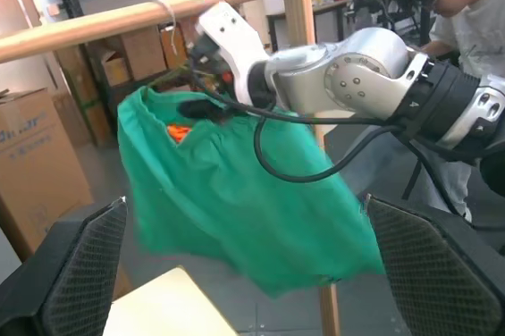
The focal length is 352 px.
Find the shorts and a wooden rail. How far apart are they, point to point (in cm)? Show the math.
Shorts: at (237, 201), depth ≈ 44.1 cm
Wooden rail: at (92, 26), depth ≈ 38.1 cm
Difference across the image ≈ 25.4 cm
Depth difference = 44.1 − 38.1 = 6.0 cm
Distance = √(difference across the image² + depth difference²) = √(25.4² + 6.0²) = 26.1 cm
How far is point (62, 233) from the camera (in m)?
0.074
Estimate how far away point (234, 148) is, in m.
0.409
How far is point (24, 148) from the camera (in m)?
1.005
